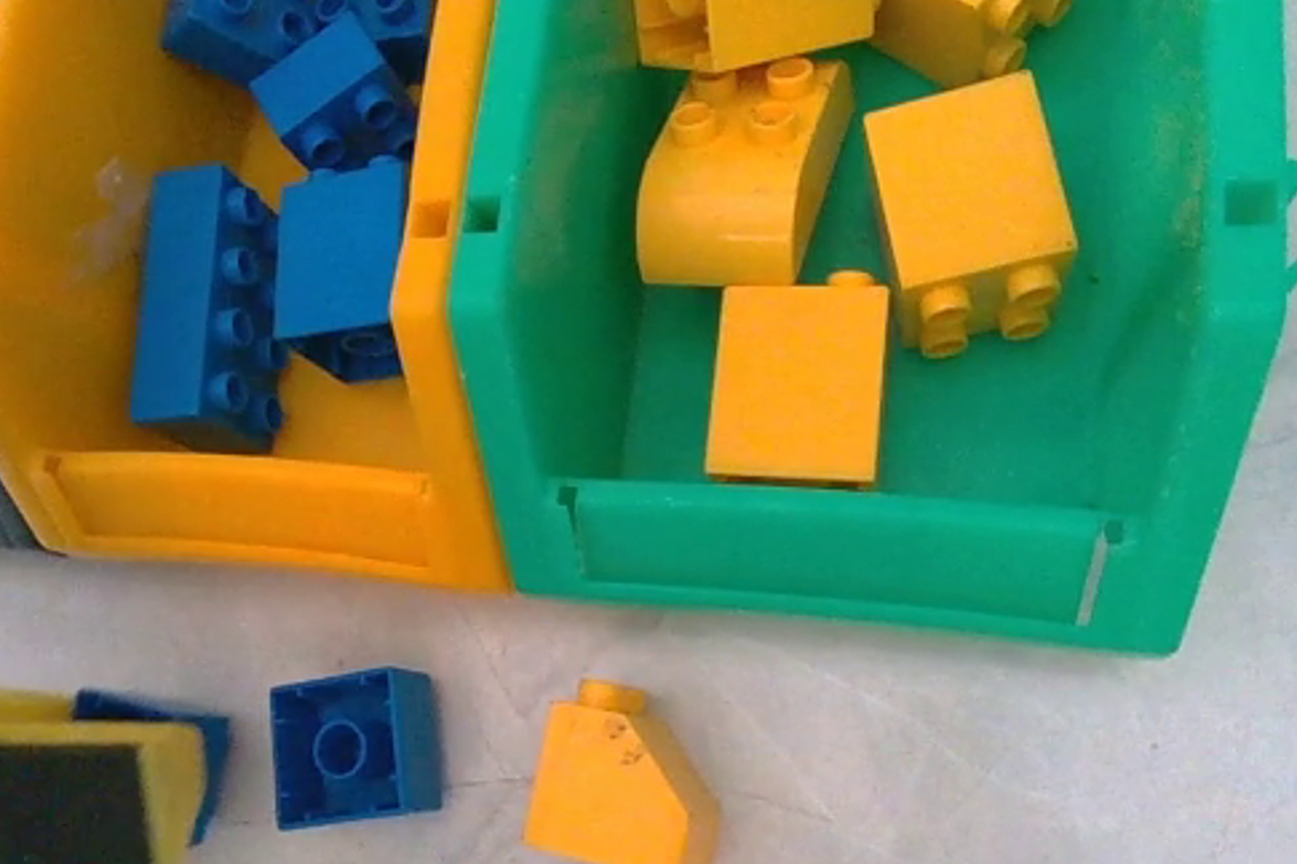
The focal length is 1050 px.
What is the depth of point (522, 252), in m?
0.175
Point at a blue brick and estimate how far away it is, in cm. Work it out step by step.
Location: (354, 734)
Edge pixels: (274, 756), (436, 736)
Apparent size = sqrt((436 - 274)**2 + (756 - 736)**2) = 163 px
True size ~ 3.6 cm
Depth = focal length * true size / apparent size = 1050 * 3.6 / 163 = 23.2 cm
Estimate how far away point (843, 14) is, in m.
0.207
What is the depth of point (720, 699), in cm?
22.7
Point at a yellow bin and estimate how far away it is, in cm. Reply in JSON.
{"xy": [76, 105], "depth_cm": 23.4}
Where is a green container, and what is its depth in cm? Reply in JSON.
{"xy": [1057, 472], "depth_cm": 21.1}
